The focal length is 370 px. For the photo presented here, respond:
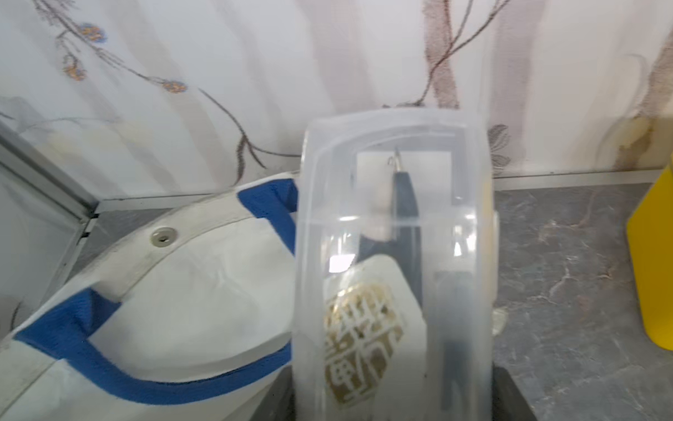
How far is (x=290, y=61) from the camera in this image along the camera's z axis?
1.288ft

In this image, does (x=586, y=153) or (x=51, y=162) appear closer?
(x=586, y=153)

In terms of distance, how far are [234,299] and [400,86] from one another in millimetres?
260

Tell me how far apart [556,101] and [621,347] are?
254mm

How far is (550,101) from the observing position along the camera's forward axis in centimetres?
39.2

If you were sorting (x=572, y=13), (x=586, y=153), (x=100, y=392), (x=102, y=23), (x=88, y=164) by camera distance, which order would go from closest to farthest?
1. (x=100, y=392)
2. (x=572, y=13)
3. (x=102, y=23)
4. (x=586, y=153)
5. (x=88, y=164)

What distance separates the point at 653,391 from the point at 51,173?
760 mm

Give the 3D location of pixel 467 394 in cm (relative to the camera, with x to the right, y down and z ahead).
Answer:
(2.4, 3.1, 6.7)

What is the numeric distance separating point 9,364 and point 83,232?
0.414m

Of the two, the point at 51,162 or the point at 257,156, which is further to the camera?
the point at 51,162

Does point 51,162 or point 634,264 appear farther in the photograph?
point 51,162

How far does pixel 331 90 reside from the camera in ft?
1.364

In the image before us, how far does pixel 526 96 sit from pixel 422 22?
0.503 ft

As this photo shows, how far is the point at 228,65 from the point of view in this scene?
405mm

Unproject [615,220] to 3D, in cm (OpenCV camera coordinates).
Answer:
(34.1, 1.2, 41.0)

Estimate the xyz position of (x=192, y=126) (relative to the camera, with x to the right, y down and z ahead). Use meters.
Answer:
(-0.172, -0.099, 0.485)

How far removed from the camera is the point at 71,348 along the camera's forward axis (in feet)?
0.811

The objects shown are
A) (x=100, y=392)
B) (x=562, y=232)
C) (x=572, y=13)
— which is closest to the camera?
(x=100, y=392)

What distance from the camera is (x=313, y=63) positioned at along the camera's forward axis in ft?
1.282

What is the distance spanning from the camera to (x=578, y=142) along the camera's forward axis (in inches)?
17.06

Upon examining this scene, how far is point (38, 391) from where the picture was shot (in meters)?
0.254

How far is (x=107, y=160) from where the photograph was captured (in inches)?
21.84
